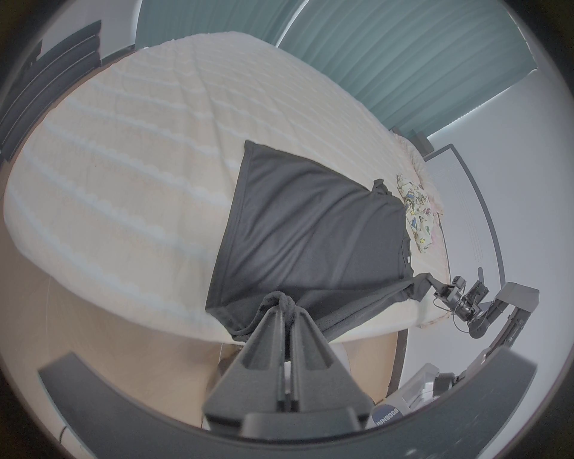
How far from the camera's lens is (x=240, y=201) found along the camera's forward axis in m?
0.222

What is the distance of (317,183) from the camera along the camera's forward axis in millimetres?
314

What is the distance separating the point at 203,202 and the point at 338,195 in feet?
0.907

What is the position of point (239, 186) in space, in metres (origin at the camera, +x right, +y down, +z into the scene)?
(-0.071, -0.068, 0.230)

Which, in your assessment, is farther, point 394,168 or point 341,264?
point 394,168

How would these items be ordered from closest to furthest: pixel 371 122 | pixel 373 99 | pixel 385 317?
pixel 385 317, pixel 371 122, pixel 373 99

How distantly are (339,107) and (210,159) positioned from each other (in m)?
0.728

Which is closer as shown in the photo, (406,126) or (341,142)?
(341,142)

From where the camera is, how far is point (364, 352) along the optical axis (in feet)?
2.538

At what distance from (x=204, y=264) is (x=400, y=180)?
84.4 cm

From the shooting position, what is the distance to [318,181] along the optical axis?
0.320m

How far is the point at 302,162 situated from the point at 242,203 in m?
0.168

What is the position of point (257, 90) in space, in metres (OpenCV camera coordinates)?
(-0.080, -0.398, 0.346)

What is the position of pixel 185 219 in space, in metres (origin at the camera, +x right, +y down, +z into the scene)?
(-0.131, -0.013, 0.181)

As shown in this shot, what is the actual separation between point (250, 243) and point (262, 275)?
0.156ft

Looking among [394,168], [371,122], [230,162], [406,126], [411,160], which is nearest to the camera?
[230,162]

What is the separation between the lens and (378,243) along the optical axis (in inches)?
14.80

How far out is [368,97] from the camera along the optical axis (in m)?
1.089

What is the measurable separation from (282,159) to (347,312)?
27.5 cm

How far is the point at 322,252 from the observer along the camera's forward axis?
0.884ft

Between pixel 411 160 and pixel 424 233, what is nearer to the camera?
pixel 424 233

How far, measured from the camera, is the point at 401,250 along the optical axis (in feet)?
1.447

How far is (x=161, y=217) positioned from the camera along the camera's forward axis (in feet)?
0.543
